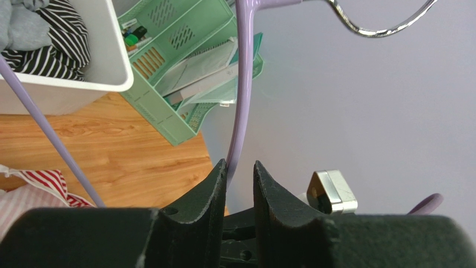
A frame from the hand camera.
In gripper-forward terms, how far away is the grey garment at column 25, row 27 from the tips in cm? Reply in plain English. 24.1 cm more.
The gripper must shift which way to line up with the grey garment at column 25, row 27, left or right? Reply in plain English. I'm going with left.
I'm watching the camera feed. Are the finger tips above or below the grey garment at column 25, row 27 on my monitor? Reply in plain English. In the photo, the finger tips are below the grey garment at column 25, row 27.
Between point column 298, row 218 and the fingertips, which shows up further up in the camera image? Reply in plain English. The fingertips are further up in the camera image.
